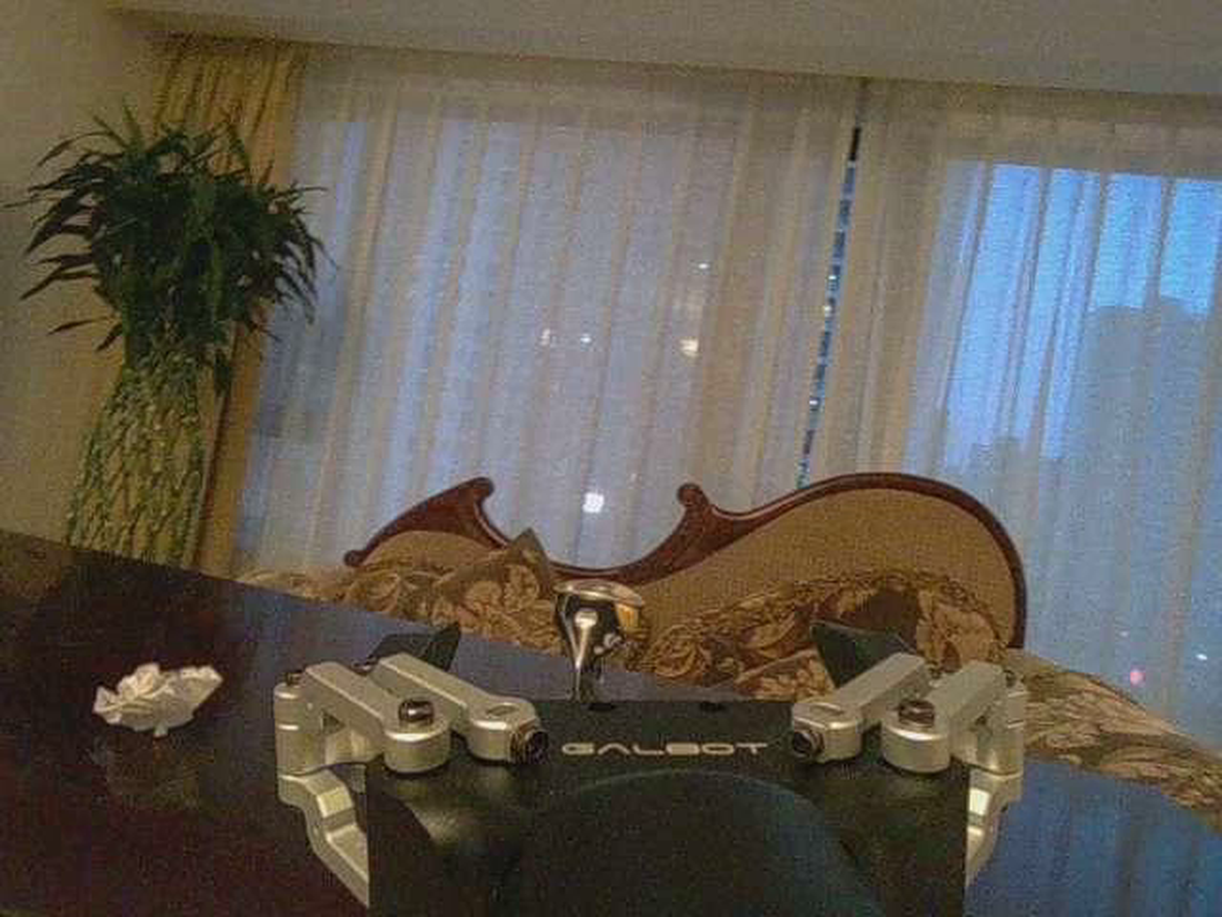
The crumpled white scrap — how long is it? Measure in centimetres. 5.2
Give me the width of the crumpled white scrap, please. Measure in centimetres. 3.4
